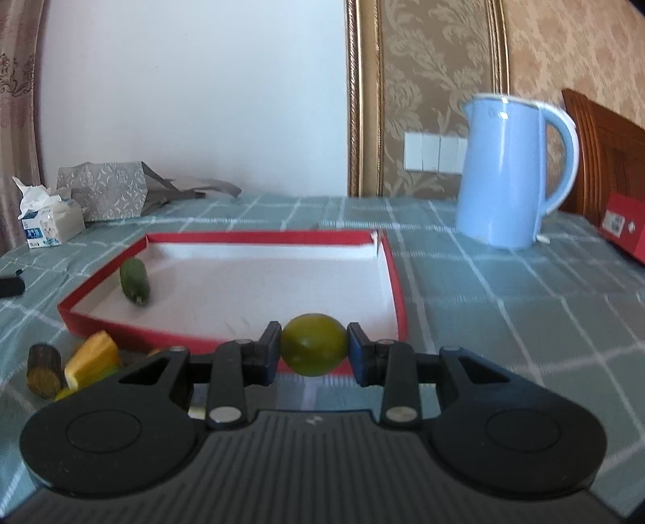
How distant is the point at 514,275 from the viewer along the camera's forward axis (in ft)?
1.03

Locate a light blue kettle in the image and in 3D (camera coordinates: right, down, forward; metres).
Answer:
(503, 173), at (0.282, -0.121, 0.368)

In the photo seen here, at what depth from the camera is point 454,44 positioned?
525 mm

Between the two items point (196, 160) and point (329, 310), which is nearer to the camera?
point (329, 310)

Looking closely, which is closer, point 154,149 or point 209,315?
point 209,315

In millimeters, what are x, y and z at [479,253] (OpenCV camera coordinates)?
(235, -2, 377)

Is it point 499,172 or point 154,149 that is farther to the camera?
point 154,149

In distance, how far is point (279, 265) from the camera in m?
0.35

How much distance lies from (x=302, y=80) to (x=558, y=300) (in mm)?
733

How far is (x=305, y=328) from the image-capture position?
0.411 ft

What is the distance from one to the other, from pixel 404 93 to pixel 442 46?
0.17m

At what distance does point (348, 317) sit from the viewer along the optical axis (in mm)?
259

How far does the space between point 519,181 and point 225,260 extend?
430 mm

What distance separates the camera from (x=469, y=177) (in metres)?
0.42

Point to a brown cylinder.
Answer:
(44, 369)

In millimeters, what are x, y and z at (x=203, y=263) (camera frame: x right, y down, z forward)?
(-136, 10, 358)

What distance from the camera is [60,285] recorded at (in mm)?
308

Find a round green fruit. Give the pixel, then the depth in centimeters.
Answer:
(315, 344), 12.1 centimeters

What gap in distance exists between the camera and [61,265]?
0.36 metres

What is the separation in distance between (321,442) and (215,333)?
21.4 cm

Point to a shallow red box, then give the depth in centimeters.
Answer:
(397, 290), 24.1 centimeters
